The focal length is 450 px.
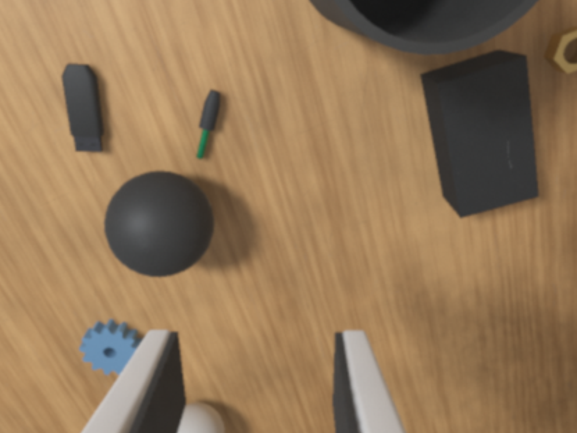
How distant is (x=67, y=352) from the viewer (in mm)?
314

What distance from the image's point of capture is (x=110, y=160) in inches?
9.96

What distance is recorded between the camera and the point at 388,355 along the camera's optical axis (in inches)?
12.55

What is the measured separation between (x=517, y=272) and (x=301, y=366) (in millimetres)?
160

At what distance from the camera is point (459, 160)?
0.223 m

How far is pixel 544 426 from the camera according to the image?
1.156 feet

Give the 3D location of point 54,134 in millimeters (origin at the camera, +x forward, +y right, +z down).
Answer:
(246, -130, -46)

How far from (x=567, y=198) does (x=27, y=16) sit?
0.315m

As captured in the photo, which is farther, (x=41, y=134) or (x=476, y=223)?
(x=476, y=223)

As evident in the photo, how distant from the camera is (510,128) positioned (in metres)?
0.217

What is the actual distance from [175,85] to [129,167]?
0.056 metres

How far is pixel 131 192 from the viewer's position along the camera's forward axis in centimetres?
21.7

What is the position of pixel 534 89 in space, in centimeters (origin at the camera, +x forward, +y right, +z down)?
(23.9, 13.2, -6.8)

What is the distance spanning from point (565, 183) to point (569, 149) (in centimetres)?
2.1

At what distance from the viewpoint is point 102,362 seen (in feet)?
1.002

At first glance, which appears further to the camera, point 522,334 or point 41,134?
point 522,334

